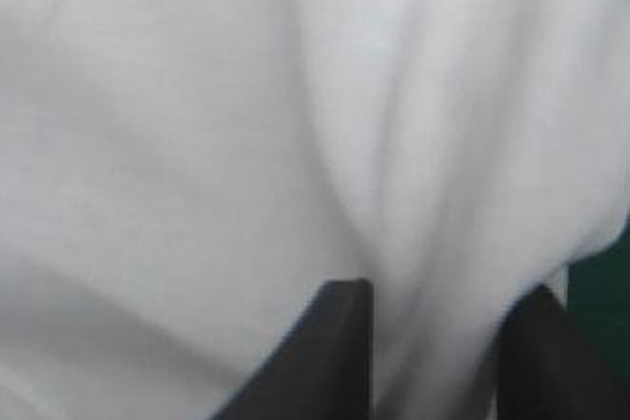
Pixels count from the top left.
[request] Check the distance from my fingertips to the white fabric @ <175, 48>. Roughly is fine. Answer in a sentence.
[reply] The distance from the fingertips to the white fabric @ <175, 48> is 72 millimeters.
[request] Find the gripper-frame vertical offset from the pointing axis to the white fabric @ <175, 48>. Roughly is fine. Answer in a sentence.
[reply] The up/down move of the end effector in its own frame that lines it up with the white fabric @ <175, 48> is 25 millimeters up.
